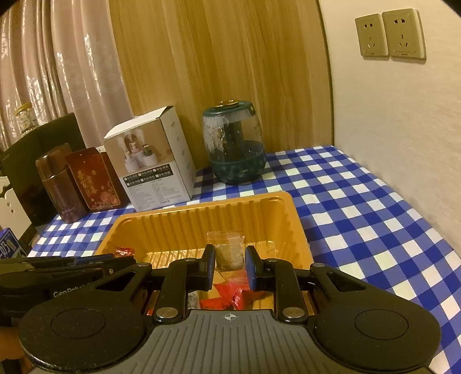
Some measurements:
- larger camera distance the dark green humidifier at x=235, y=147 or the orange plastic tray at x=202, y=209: dark green humidifier
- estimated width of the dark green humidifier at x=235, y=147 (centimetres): 11.3
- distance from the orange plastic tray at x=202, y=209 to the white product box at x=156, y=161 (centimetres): 15.9
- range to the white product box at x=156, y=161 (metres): 0.385
